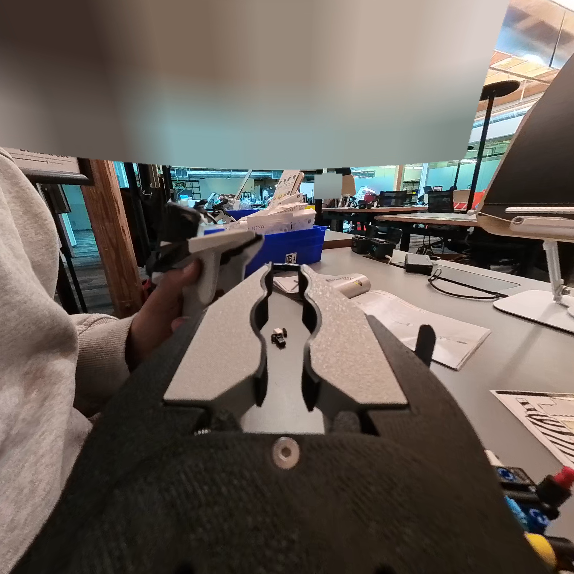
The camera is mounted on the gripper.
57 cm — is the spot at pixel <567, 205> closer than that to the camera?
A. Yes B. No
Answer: A.
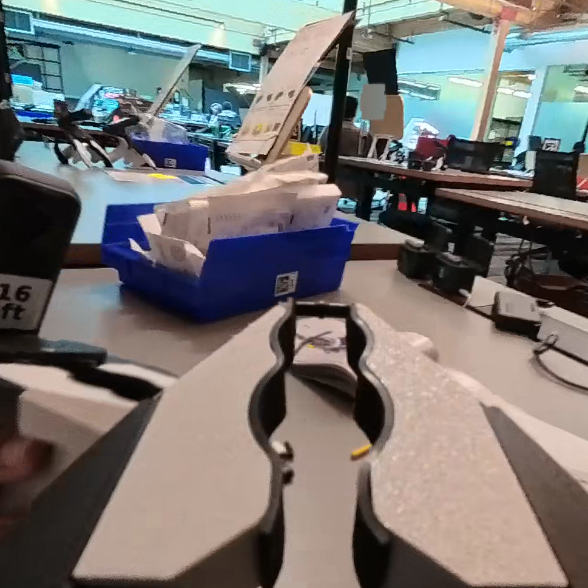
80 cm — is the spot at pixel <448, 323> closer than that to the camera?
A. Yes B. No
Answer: A.
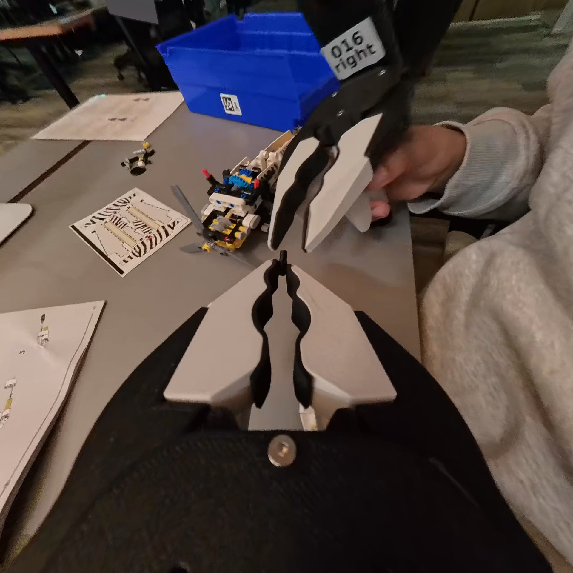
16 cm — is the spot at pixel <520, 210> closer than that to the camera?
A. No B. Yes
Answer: A.
